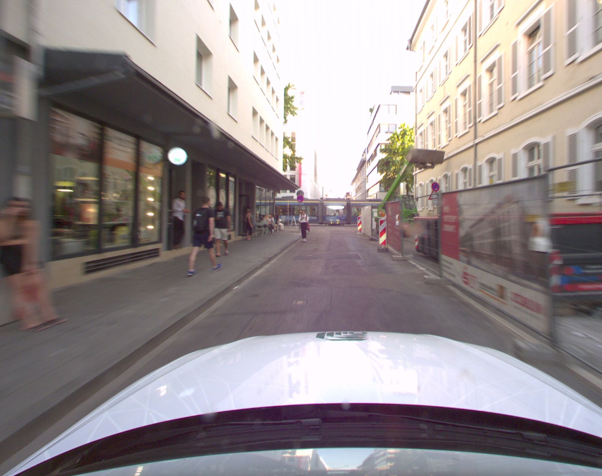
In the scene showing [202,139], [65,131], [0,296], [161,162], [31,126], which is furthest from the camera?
[202,139]

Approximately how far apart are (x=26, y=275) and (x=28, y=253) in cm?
28

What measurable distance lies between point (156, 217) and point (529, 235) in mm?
10247

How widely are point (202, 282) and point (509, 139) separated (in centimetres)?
1198

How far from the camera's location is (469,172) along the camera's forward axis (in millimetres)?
15420

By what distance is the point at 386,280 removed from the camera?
268 inches

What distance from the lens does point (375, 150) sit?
5270 centimetres

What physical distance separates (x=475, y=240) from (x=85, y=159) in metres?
7.32

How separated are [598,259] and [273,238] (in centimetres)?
1446

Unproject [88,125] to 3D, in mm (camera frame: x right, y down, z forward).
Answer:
(-4073, -2178, 6483)

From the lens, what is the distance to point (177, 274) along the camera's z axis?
7467 mm

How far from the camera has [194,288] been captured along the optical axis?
20.9 ft

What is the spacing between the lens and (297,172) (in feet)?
162

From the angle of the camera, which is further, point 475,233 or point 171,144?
point 171,144

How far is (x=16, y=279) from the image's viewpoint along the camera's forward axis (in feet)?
14.0

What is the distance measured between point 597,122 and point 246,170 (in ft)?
46.3

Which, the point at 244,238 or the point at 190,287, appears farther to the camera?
the point at 244,238

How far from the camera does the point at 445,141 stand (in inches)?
732

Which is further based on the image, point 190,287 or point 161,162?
point 161,162

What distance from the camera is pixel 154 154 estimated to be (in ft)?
28.7

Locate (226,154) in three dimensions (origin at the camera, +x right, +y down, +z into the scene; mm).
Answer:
(-2807, -3193, 12282)

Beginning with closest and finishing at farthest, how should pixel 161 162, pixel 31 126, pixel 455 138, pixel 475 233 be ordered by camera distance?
pixel 475 233
pixel 31 126
pixel 161 162
pixel 455 138

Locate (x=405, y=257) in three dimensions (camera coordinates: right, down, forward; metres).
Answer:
(3.46, 0.61, 10.03)
